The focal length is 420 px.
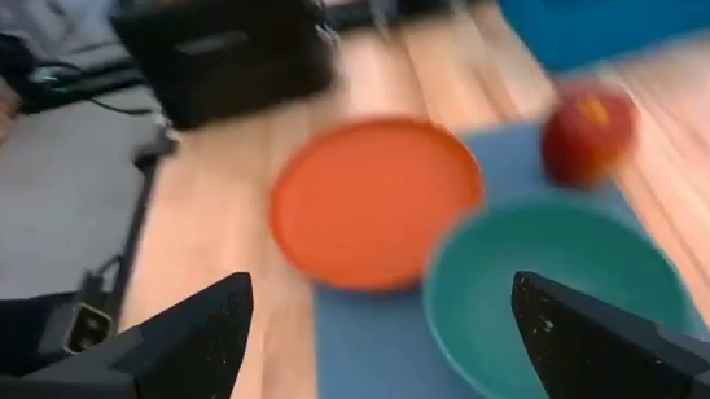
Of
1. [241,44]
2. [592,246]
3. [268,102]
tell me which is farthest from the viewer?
[268,102]

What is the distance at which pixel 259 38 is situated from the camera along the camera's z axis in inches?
18.34

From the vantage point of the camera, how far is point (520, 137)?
431mm

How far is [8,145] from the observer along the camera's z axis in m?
2.196

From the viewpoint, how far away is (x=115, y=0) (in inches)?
18.43

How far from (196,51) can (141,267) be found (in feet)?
0.794

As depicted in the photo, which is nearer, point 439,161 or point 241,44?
point 439,161

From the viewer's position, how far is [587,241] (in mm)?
297

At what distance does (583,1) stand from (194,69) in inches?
19.29

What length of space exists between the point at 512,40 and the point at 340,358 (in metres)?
0.434

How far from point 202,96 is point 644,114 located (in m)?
0.479

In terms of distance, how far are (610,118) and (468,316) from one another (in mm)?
182

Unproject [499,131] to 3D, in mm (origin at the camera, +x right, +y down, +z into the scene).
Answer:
(149, -70, 442)

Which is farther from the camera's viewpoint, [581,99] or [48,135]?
[48,135]

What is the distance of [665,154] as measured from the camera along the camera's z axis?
1.266 feet

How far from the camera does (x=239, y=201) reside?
45.8 cm

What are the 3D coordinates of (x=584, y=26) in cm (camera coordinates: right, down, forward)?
(22.6, -17.0, 42.3)

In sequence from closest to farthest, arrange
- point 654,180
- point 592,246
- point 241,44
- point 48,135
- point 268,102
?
1. point 592,246
2. point 654,180
3. point 241,44
4. point 268,102
5. point 48,135

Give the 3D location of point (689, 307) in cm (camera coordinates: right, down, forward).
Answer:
(18.7, 6.1, 23.4)

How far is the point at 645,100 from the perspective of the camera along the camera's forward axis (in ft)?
1.408

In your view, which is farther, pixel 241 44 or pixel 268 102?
pixel 268 102

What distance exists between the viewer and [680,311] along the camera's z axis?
0.774ft

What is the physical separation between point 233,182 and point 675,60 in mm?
497
